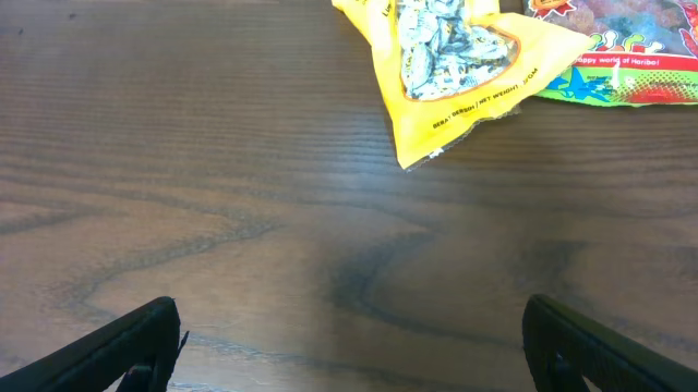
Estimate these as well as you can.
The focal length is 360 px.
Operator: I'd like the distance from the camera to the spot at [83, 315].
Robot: 172 millimeters.
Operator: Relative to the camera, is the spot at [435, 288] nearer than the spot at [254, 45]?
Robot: Yep.
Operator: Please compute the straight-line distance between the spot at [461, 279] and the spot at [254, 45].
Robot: 205 millimeters.
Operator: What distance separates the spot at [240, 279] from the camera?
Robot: 177 millimeters.
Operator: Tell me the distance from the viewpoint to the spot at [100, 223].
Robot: 193 millimeters.
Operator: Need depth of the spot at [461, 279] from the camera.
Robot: 173 millimeters.
